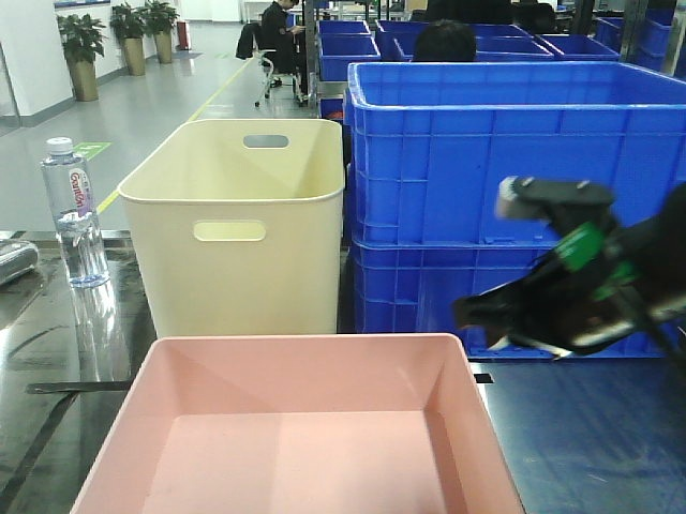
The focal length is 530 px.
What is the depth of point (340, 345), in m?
0.562
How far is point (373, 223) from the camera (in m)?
0.603
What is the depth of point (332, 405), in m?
0.592
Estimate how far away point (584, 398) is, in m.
0.624
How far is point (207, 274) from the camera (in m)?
0.595
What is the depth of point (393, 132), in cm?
55.3
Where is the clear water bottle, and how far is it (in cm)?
(70, 184), 78.4 cm
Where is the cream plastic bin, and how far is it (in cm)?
(237, 228), 94.8 cm
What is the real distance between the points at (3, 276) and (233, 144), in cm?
40.7
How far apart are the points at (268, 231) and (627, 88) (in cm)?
58.2
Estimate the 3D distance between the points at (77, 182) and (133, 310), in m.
0.205
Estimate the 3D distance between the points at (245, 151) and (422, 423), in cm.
54.0
